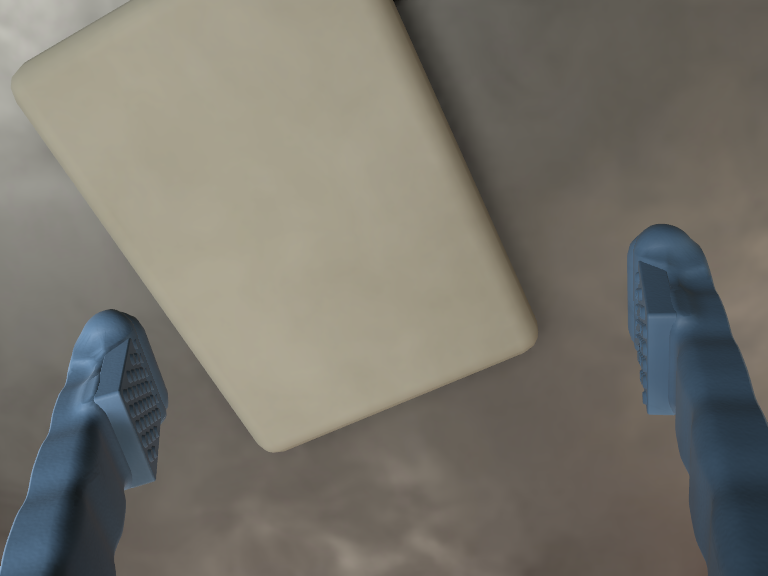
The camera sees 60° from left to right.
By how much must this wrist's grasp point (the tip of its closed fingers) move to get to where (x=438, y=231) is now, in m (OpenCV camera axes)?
(0.024, -0.034, 0.115)

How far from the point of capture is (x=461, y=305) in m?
0.307

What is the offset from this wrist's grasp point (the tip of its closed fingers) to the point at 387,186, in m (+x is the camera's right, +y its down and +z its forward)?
(0.001, -0.052, 0.107)

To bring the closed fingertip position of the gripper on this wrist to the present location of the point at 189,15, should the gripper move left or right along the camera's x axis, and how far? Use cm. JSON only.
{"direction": "left", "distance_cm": 7.6}

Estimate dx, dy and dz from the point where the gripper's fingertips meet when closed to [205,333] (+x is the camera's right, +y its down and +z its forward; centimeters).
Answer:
(-8.5, 1.3, 13.7)

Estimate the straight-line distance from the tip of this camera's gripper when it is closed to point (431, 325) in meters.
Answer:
0.137

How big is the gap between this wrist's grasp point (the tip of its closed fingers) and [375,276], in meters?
0.125

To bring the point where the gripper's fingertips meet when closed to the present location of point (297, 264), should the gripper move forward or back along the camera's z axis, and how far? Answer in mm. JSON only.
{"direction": "forward", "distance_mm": 122}

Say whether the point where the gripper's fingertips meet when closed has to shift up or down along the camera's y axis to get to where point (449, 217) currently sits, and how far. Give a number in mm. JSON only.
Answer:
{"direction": "up", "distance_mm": 40}

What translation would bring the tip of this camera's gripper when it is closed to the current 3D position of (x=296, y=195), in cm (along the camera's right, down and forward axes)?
(-3.8, -4.9, 10.9)

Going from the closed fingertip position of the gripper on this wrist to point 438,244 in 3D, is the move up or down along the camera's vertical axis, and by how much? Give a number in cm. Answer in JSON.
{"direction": "up", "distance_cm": 2.8}

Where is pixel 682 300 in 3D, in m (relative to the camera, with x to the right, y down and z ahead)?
(0.061, 0.003, 0.135)

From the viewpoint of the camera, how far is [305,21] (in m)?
0.256

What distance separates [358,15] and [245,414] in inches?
7.74

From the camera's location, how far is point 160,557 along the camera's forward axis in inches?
16.03

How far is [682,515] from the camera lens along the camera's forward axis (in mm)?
392

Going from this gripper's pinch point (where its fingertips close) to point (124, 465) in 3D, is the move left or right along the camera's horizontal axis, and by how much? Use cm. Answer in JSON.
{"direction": "left", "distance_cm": 5.8}

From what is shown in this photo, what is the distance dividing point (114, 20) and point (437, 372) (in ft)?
0.680

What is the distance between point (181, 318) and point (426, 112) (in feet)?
0.485

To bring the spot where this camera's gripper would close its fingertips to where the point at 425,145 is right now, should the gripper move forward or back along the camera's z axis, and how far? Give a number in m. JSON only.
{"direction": "forward", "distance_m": 0.100}
